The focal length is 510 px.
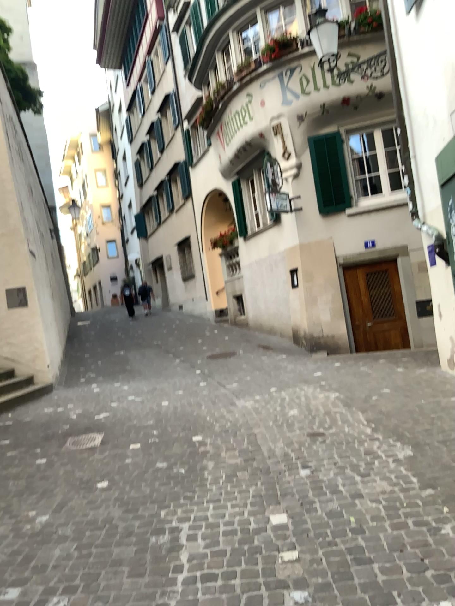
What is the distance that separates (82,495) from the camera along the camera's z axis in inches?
140

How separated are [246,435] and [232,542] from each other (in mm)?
2014

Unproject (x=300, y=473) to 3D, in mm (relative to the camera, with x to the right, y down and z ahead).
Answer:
(520, 1236, 3527)

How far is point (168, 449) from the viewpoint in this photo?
4461 millimetres

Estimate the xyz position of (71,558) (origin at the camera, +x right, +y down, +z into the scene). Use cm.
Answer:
(-82, 139, 267)

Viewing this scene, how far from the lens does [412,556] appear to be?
2352 millimetres

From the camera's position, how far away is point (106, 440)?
4914 millimetres

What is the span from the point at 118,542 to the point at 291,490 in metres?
1.12

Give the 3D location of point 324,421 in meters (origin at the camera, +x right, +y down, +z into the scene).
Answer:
(0.93, 1.18, 4.77)

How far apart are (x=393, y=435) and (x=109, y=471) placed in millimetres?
2283

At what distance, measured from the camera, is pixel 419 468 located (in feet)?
10.9

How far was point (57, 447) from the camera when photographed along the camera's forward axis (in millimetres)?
4836

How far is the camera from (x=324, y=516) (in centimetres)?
283

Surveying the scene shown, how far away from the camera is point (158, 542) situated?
276 cm

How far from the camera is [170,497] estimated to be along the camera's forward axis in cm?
337
